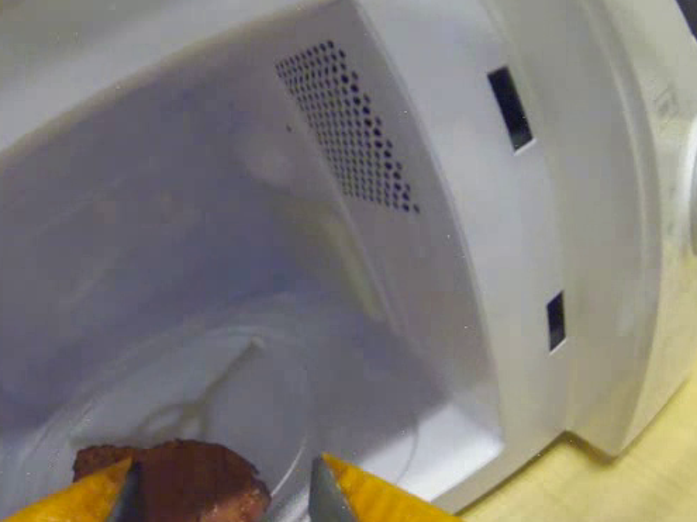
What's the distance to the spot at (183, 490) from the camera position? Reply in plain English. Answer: In camera coordinates, the spot at (183, 490) has a depth of 15.5 centimeters.
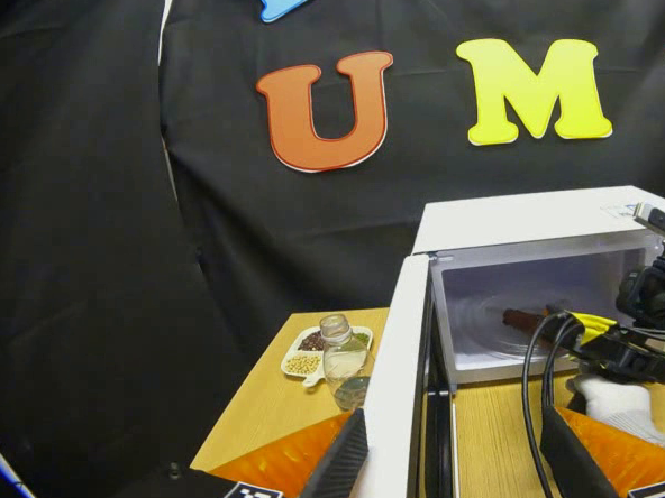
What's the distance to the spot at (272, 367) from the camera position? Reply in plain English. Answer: In camera coordinates, the spot at (272, 367) has a depth of 60.8 centimeters.
